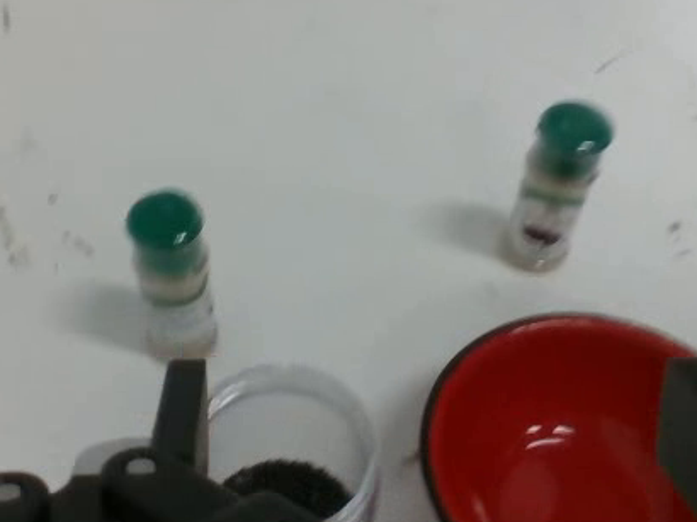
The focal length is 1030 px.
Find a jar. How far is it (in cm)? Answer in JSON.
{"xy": [573, 130], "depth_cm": 50.9}
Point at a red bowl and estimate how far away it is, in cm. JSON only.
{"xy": [539, 432], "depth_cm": 50.3}
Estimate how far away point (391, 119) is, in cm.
65.7
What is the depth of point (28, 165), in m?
0.635
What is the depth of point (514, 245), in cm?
57.2
